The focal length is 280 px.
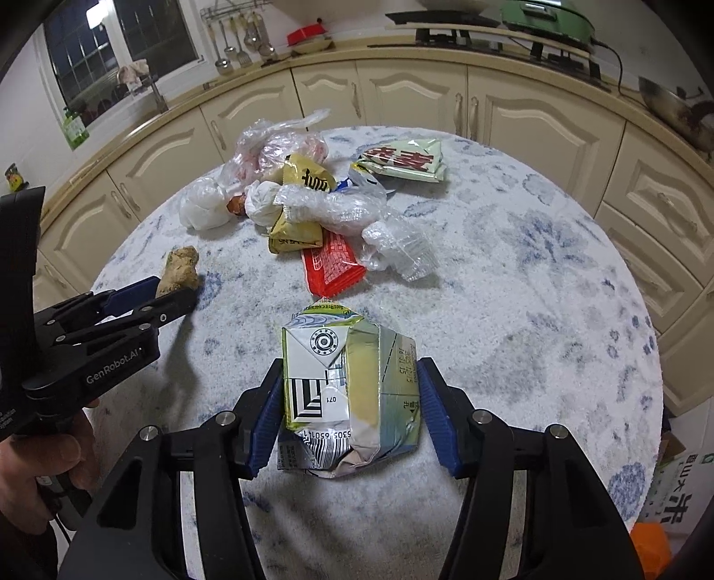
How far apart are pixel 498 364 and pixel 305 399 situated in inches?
3.49

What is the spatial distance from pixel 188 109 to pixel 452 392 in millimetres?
1102

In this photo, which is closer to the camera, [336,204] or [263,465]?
[263,465]

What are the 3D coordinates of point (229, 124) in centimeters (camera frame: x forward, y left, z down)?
(84.3, 46.5, -65.0)

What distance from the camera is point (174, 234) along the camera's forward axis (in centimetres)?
23.8

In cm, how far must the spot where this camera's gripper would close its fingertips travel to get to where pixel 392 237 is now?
7.0

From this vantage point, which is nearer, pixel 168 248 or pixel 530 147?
pixel 168 248

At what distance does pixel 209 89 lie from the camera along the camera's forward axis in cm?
77.9

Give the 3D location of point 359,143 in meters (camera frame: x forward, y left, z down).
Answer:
(0.274, -0.011, -0.166)

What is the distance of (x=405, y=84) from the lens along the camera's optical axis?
0.590 metres

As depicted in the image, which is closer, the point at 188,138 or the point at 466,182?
the point at 466,182

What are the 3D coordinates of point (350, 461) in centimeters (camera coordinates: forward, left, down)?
(8.5, 0.0, 6.0)

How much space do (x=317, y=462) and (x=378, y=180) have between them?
7.92 inches

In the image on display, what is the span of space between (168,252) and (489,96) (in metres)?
0.682

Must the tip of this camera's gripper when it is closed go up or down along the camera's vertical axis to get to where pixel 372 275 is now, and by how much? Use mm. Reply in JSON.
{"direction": "up", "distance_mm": 47}

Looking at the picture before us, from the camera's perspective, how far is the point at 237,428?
7.1 centimetres

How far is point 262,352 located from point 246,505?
0.081 metres

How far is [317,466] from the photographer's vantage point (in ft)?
0.282

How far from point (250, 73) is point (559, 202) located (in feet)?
3.674

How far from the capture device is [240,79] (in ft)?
2.452

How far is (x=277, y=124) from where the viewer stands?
0.215 meters

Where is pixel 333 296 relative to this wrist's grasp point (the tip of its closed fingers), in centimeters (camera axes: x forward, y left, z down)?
(2.5, 1.1, -3.5)

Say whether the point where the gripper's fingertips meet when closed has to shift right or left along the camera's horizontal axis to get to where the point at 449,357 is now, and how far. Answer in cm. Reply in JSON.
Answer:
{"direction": "right", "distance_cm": 4.6}

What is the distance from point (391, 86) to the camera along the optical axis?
62.7 centimetres

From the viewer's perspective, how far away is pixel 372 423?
87 mm

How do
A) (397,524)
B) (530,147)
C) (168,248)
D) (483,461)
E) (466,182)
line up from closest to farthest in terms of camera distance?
(483,461), (397,524), (466,182), (168,248), (530,147)

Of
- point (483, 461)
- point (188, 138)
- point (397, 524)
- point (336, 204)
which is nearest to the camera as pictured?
point (483, 461)
